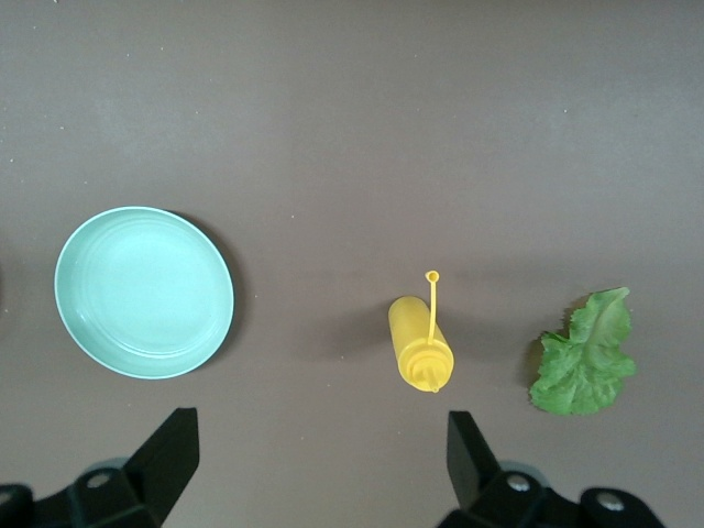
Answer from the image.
Measured point to point, the green lettuce leaf seen at [582, 358] and the yellow squeeze bottle seen at [418, 349] are 26.3 centimetres apart.
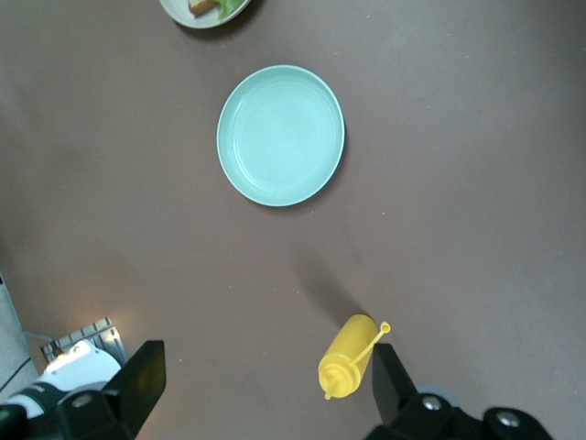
Measured point to point, the yellow squeeze bottle seen at [347, 368] and the mint green plate seen at [281, 135] are 33.1 centimetres apart.
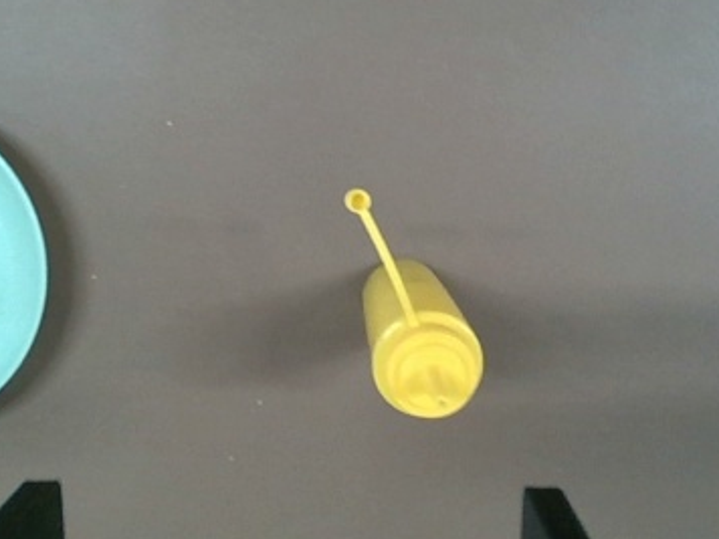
Measured point to point, the spot at pixel [671, 342] and the yellow squeeze bottle seen at [425, 346] are 22.7 centimetres apart.
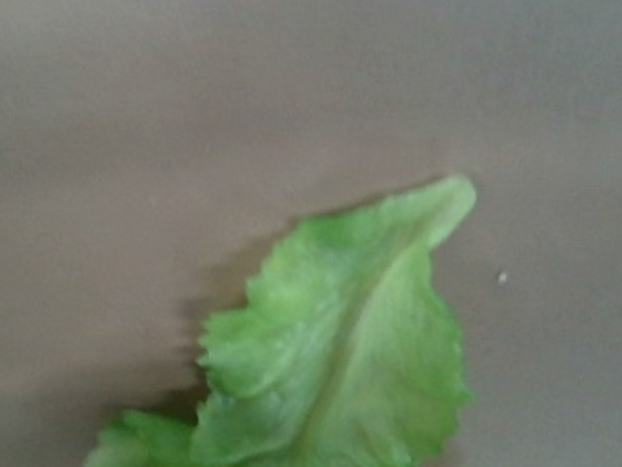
Measured point to point, the spot at pixel [66, 218] and the ruffled green lettuce leaf seen at [306, 435] are 7.9 centimetres apart.
